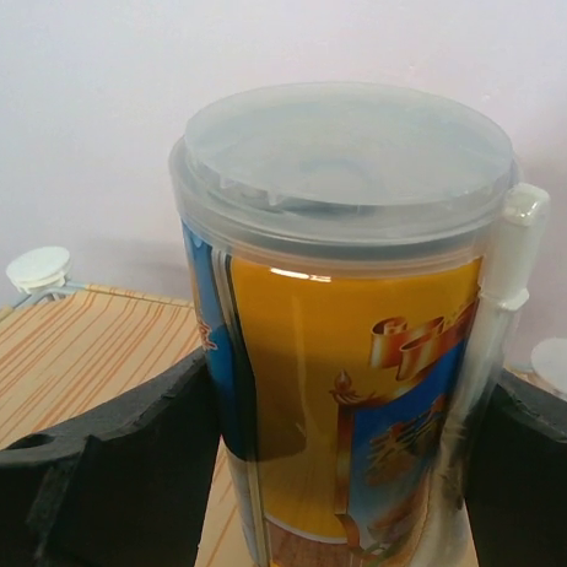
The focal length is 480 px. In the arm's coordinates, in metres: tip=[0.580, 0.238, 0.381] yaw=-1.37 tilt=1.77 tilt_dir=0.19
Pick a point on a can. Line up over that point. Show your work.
Can: at (338, 203)
Spot straight below the gripper: (344, 470)
Gap right in the picture ≈ 0.003 m
Gap up in the picture ≈ -0.031 m (as if seen from straight overhead; perspective puts the point's pixel above the landing spot)
Picture right, in the arm's axes = (cos(yaw), sin(yaw)) = (cos(-1.37), sin(-1.37)) = (0.199, -0.980)
Picture up, in the arm's axes = (-sin(yaw), cos(yaw)) = (0.980, 0.199)
Move = gap right × picture right + gap up × picture up = 0.003 × (0.199, -0.980) + (-0.031) × (0.980, 0.199) = (-0.030, -0.009) m
Goal = tip + move = (0.580, 0.238) + (-0.030, -0.009) = (0.550, 0.229) m
Length of the move = √((-0.030)² + (-0.009)²) = 0.031 m
Lined up before moving (within 0.02 m)? 0.031 ≥ 0.02, so no
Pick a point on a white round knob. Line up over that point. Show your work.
White round knob: at (41, 269)
Spot straight below the gripper: (344, 470)
Gap right in the picture ≈ -0.182 m
Gap up in the picture ≈ 0.129 m
Picture right, in the arm's axes = (cos(yaw), sin(yaw)) = (cos(-1.37), sin(-1.37)) = (0.199, -0.980)
Picture up, in the arm's axes = (-sin(yaw), cos(yaw)) = (0.980, 0.199)
Move = gap right × picture right + gap up × picture up = -0.182 × (0.199, -0.980) + 0.129 × (0.980, 0.199) = (0.090, 0.204) m
Goal = tip + move = (0.580, 0.238) + (0.090, 0.204) = (0.670, 0.442) m
Length of the move = √(0.090² + 0.204²) = 0.223 m
Lined up before moving (within 0.02 m)? 0.223 ≥ 0.02, so no
